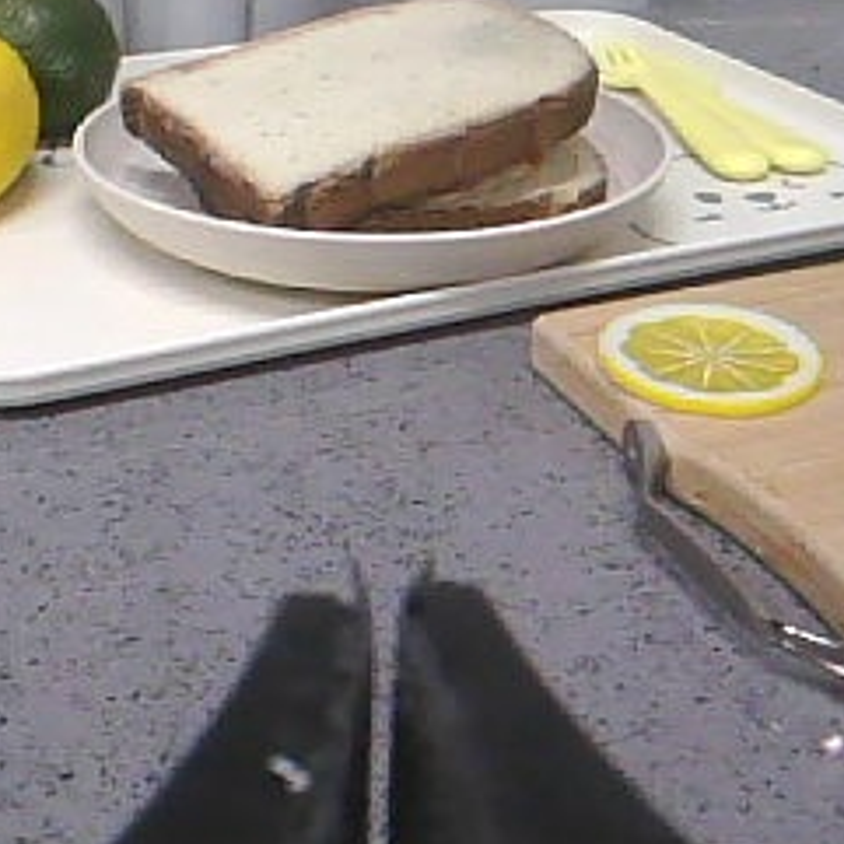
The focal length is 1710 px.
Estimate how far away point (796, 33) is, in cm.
81.3
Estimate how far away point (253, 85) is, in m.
0.565
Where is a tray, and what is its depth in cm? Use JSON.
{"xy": [33, 306], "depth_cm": 52.1}
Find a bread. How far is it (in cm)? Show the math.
Pixel: (320, 124)
Edges: (181, 172), (574, 46)
Size in the image = √((574 - 181)² + (172 - 46)²) = 413 px
True size ≈ 14.0 cm
Depth = focal length × true size / size in the image = 1710 × 14.0 / 413 = 58.0 cm
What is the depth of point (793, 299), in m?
0.504
